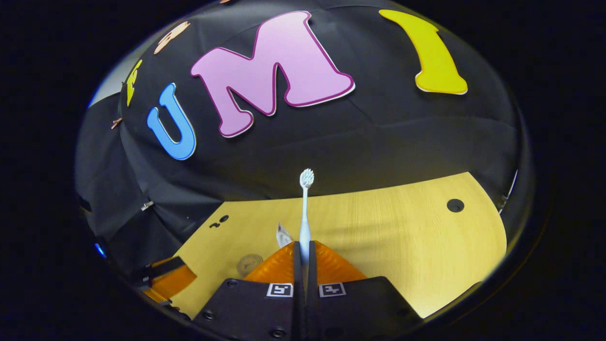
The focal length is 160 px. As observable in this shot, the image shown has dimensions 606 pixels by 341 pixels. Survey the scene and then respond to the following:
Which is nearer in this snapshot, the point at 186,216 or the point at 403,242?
the point at 403,242

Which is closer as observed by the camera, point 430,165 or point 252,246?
point 430,165

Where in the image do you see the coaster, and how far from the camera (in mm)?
[249, 262], 343 mm

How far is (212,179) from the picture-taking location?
57.9 centimetres

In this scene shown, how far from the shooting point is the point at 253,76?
26.7cm

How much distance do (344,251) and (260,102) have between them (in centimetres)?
42.0

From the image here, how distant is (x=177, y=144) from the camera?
1.426ft

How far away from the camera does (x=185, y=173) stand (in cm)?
59.9

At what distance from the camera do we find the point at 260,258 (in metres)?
0.349

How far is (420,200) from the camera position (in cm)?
32.3

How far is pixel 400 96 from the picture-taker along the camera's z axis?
0.245 metres

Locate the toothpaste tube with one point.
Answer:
(282,235)

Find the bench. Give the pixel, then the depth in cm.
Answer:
(403,247), 23.6 cm

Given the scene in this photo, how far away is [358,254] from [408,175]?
0.284 m

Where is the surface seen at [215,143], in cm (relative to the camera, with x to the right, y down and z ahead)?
(-26.7, -9.4, 41.2)

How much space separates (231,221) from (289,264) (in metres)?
0.583

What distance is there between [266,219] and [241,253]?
16.7 centimetres

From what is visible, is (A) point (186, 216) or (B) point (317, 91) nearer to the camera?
(B) point (317, 91)

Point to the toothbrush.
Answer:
(305, 208)

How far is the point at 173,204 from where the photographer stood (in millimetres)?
686

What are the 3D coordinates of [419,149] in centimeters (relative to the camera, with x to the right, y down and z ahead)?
(29.6, -6.2, 31.2)
